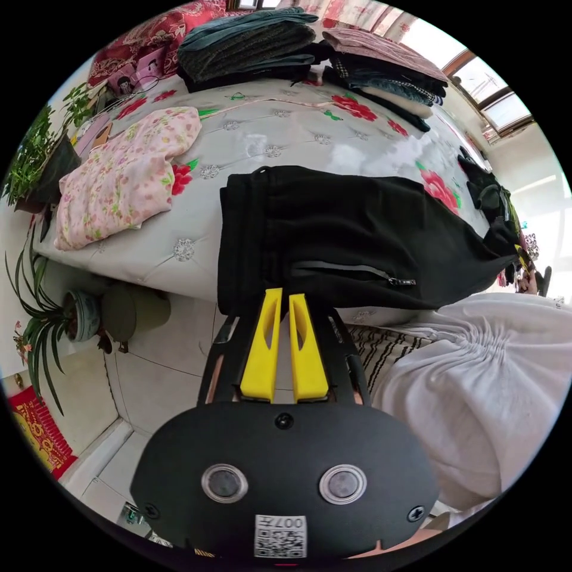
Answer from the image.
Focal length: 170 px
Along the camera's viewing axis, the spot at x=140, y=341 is 1.072 meters out.
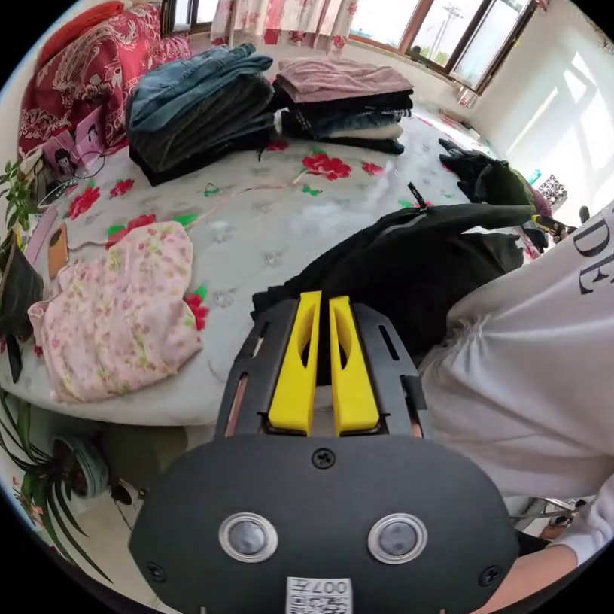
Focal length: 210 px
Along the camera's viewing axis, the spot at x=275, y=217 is 0.533 meters out.
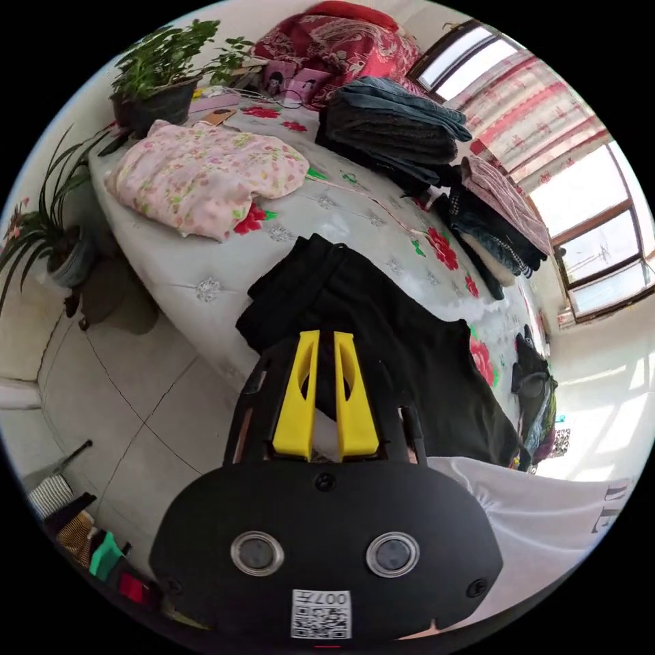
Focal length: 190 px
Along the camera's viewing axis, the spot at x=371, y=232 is 0.448 meters out.
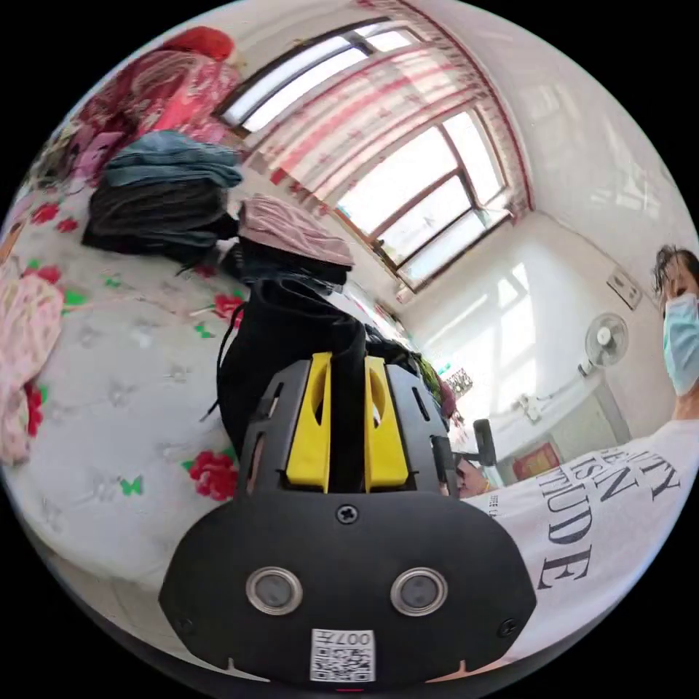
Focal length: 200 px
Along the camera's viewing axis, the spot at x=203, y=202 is 0.366 meters out.
